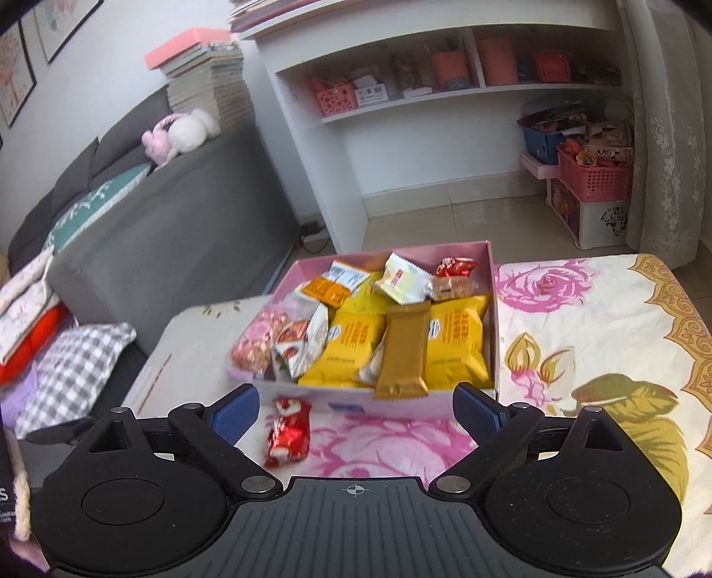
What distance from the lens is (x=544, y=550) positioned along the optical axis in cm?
3.5

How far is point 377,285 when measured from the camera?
1.065ft

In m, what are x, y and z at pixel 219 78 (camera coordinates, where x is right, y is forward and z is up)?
(-0.405, 0.745, 0.675)

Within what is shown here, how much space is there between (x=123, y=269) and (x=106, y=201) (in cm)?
28.4

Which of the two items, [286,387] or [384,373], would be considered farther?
[286,387]

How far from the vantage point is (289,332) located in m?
0.312

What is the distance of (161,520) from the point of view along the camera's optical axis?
0.134ft

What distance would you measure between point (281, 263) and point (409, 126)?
647mm

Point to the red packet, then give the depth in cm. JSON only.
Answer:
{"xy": [289, 431], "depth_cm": 27.0}

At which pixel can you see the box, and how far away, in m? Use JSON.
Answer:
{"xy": [492, 311], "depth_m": 0.281}

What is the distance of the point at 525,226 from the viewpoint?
964 millimetres

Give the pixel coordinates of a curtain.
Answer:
(668, 134)

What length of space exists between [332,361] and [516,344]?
0.578ft

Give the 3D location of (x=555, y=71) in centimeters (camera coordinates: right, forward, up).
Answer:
(56.4, 63.8, 67.1)

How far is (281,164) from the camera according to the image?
110.7 cm

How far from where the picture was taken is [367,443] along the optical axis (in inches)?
10.44

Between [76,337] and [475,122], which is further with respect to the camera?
[475,122]

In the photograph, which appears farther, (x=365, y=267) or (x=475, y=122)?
(x=475, y=122)

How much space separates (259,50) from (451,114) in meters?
0.673

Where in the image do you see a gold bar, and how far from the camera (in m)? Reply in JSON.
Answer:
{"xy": [403, 356], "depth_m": 0.256}

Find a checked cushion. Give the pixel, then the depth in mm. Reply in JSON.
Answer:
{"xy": [76, 369], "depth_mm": 389}

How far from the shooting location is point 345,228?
97.8 centimetres
